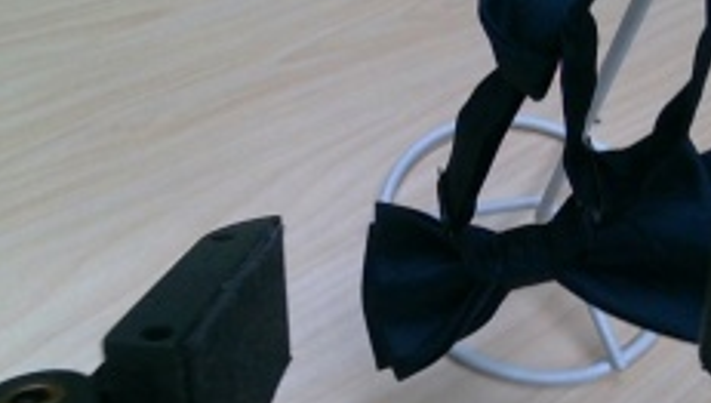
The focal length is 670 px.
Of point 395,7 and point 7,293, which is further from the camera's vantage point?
point 395,7

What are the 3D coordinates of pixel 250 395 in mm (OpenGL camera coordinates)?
(-13, -25, -88)

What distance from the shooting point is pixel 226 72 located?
343 mm

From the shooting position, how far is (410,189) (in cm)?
30.8

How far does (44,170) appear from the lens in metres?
0.304

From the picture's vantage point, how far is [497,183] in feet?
1.018

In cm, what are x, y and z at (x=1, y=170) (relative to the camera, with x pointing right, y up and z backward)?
(-14.5, 1.2, -30.3)

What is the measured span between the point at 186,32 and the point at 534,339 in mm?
228

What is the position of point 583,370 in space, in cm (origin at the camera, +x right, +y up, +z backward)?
(9.0, -6.7, -25.1)

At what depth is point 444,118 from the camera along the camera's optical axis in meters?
0.333

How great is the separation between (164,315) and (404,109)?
0.268 m

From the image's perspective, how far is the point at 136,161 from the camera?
12.19 inches

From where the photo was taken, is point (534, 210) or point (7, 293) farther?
point (534, 210)

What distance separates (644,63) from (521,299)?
176 mm

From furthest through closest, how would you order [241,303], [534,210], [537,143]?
[537,143]
[534,210]
[241,303]

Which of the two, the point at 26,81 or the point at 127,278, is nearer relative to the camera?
the point at 127,278

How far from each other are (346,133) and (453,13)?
0.108 metres

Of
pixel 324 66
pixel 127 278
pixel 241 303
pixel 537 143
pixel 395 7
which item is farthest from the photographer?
pixel 395 7

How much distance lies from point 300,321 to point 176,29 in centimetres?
17.3

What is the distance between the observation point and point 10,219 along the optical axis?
0.951ft

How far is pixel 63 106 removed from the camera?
325 millimetres

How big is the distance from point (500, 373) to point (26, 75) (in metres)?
0.252

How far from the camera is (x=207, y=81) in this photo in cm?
33.9
